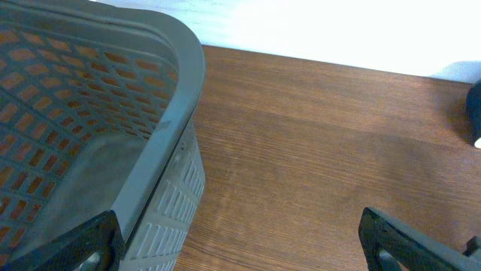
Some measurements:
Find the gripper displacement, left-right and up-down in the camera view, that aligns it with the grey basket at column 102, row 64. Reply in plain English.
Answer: Approximately 152mm to the left and 26mm up.
